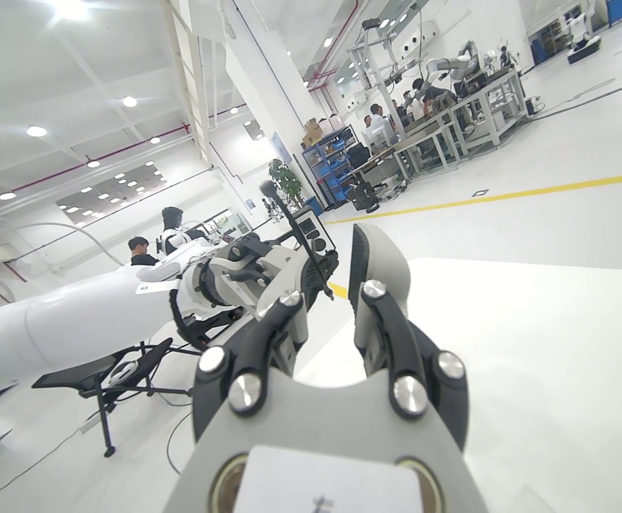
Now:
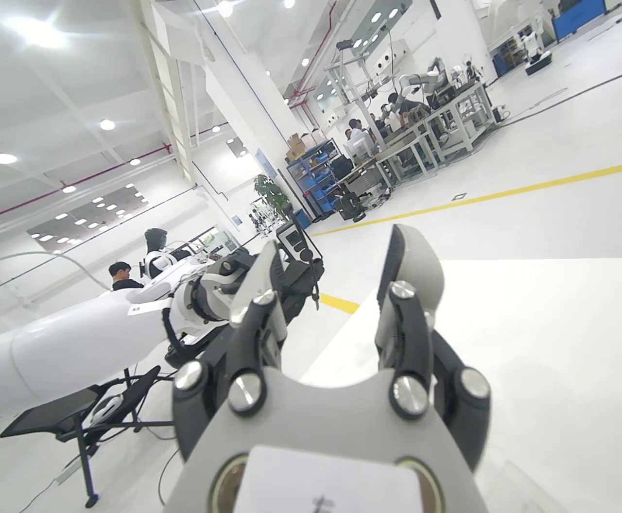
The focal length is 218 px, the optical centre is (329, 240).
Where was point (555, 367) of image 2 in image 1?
[584, 387]
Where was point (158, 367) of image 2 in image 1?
[170, 339]
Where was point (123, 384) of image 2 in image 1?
[138, 351]
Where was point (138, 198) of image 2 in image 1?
[157, 177]
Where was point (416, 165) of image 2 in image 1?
[437, 157]
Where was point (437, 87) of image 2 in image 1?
[467, 74]
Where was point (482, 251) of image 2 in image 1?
[500, 252]
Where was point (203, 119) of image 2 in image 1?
[222, 100]
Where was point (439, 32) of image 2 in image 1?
[474, 12]
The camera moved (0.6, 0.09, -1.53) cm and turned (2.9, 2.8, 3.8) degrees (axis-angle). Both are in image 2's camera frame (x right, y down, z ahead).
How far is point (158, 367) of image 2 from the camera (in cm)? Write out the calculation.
Match in image 1: (170, 339)
Lens distortion: small
With the camera's turn undone = (170, 339) rotated by (-2.9, -2.8, -3.8) degrees = (156, 368)
Disparity in x = 156 - 158 = -2 px, too small to triangulate
Depth by eye: about 198.4 cm
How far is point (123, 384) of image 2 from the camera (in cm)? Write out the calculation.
Match in image 1: (138, 351)
Lens distortion: small
With the camera's turn undone = (138, 351) rotated by (-2.9, -2.8, -3.8) degrees = (121, 385)
Disparity in x = 121 - 123 = -2 px, too small to triangulate
Depth by eye: about 198.2 cm
